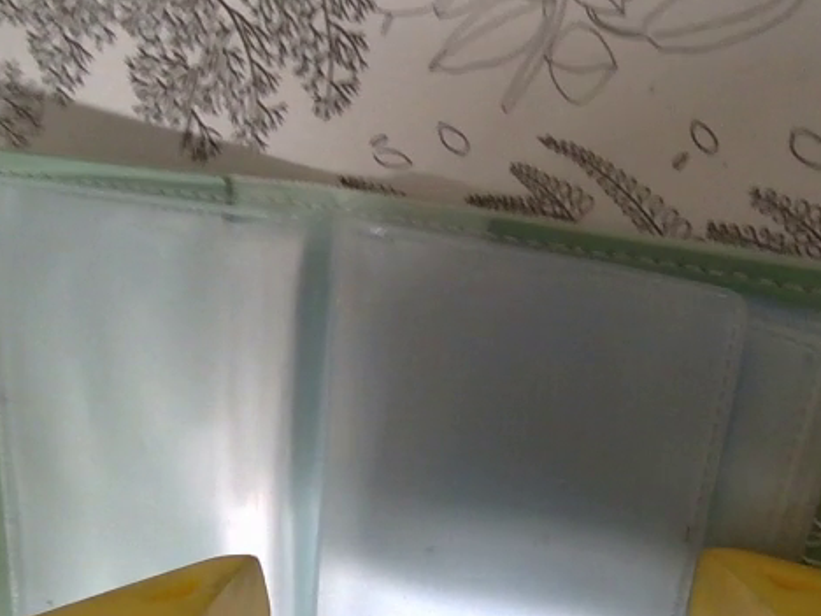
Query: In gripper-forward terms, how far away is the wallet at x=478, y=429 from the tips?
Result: 0.7 inches
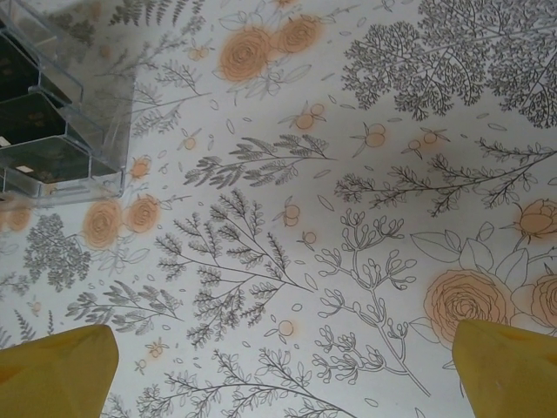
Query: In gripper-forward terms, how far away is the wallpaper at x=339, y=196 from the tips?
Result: 4.6 inches
